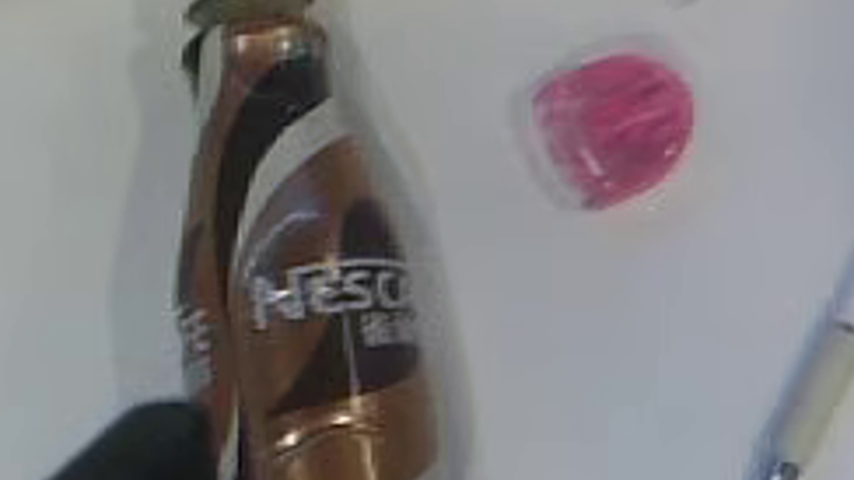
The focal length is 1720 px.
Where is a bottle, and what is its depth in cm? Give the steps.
Position in the image: (302, 338)
Opposite edges: (180, 274), (392, 232)
Apparent size = sqrt((392 - 180)^2 + (274 - 232)^2) = 216 px
Physical size ≈ 5.2 cm
Distance from the camera = focal length * physical size / apparent size = 1720 * 5.2 / 216 = 41.4 cm
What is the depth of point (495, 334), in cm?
46.2
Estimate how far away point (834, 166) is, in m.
0.481
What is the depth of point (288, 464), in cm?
39.5
